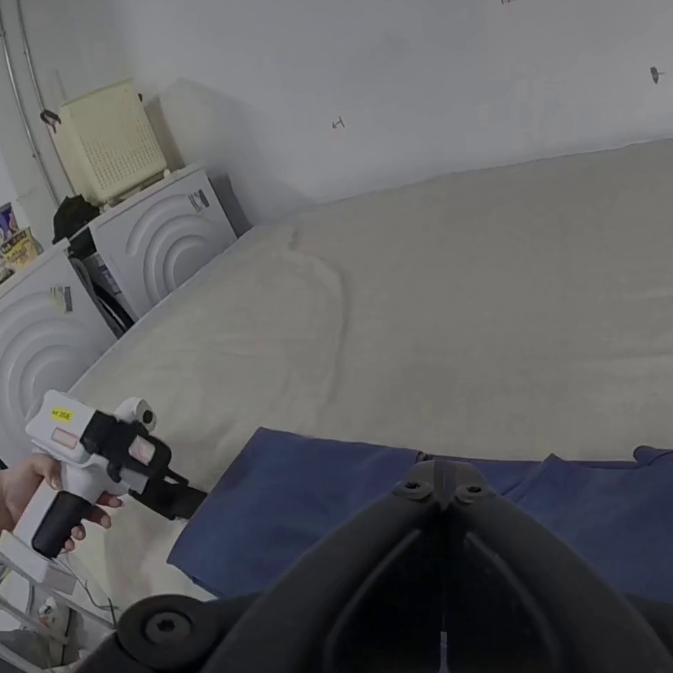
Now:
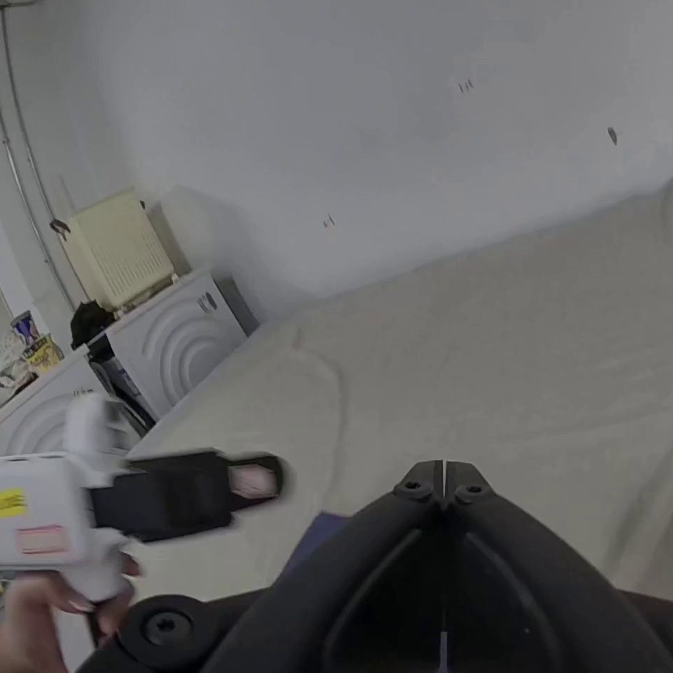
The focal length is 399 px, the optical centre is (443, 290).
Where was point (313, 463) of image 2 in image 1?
[309, 369]
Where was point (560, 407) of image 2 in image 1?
[603, 331]
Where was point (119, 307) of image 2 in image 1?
[105, 201]
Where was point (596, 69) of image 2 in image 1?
[648, 4]
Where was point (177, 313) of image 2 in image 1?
[166, 209]
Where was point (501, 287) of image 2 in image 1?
[526, 205]
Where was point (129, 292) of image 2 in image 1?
[117, 185]
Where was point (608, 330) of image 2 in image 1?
[652, 259]
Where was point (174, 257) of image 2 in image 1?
[168, 151]
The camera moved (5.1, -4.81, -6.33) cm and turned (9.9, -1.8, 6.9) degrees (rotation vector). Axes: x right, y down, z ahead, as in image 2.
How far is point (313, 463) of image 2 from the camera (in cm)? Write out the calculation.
Same point in image 1: (309, 369)
Lens distortion: too large to triangulate
Estimated depth ≈ 54.0 cm
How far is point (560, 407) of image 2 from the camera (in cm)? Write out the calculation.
Same point in image 1: (603, 331)
Lens distortion: too large to triangulate
Estimated depth ≈ 44.2 cm
